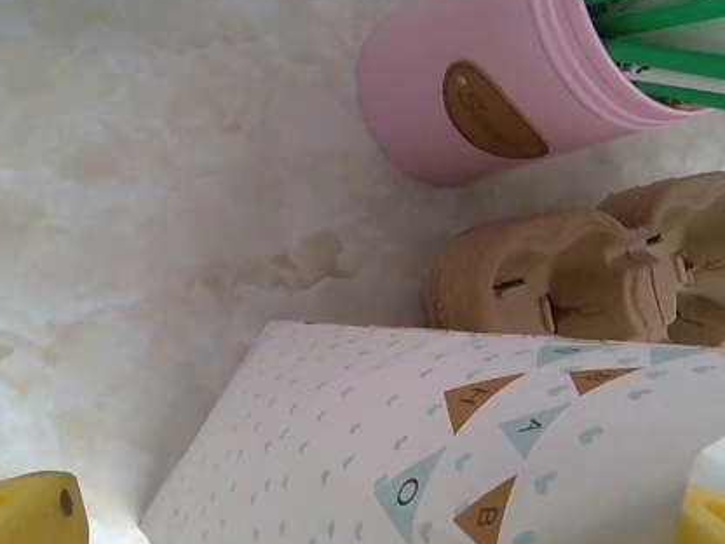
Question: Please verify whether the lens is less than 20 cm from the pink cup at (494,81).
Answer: No

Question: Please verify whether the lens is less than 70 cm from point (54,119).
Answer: Yes

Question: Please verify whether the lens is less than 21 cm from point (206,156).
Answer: No

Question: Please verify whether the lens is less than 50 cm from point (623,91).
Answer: Yes

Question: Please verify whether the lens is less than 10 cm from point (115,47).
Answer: No

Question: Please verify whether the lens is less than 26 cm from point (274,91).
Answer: No

